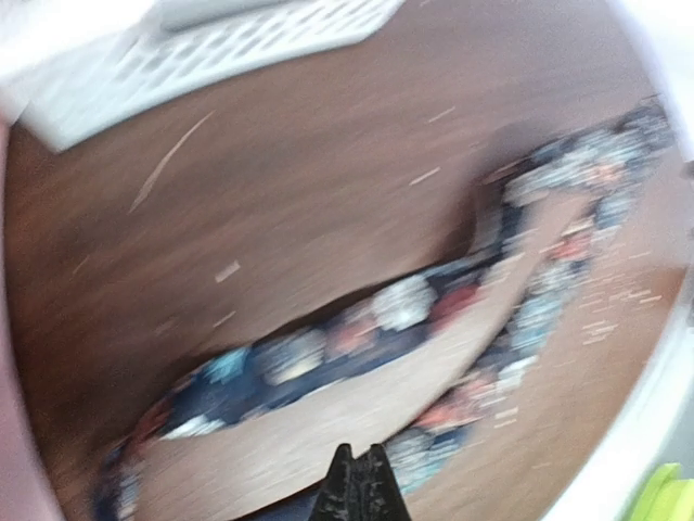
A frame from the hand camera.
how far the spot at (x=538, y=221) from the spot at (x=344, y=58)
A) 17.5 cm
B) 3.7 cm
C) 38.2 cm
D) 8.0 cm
A) 17.5 cm

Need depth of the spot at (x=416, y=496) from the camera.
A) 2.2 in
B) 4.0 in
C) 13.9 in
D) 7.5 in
D) 7.5 in

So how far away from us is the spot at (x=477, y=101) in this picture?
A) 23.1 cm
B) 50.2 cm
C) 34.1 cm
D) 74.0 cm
A) 23.1 cm

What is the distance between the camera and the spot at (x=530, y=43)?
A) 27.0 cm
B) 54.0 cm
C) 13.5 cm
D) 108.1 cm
A) 27.0 cm

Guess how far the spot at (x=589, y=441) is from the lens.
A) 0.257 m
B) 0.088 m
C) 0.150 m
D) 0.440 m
A) 0.257 m

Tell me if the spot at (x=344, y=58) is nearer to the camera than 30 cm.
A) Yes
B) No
A) Yes

